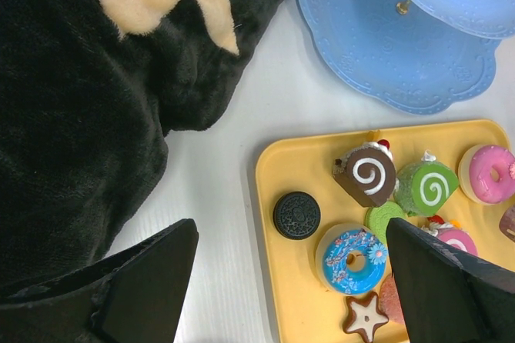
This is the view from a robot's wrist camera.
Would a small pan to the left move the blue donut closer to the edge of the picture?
Yes
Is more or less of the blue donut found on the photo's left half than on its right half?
Less
